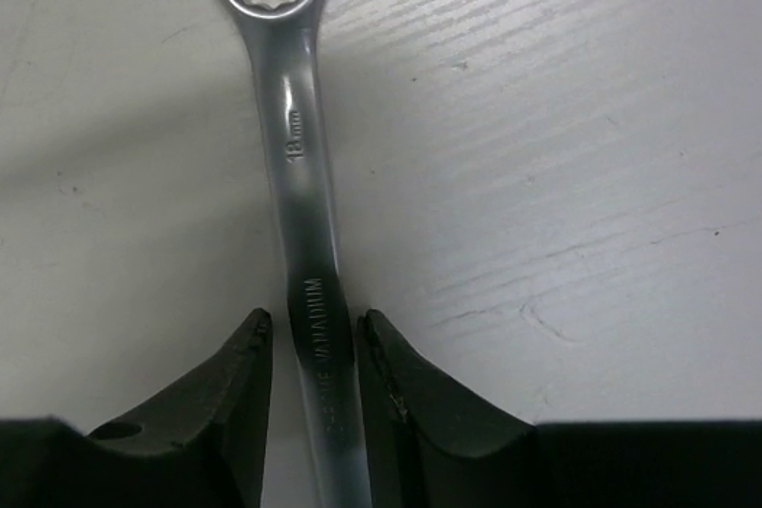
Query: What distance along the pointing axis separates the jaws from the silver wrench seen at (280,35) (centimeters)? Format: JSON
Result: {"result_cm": 2.9}
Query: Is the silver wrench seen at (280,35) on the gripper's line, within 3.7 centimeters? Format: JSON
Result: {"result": false}
